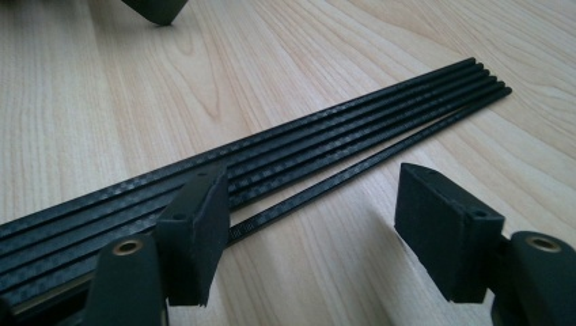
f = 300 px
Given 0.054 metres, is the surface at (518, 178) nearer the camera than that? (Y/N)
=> N
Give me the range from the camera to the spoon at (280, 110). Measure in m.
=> I don't see a spoon.
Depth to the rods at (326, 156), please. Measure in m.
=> 0.122 metres
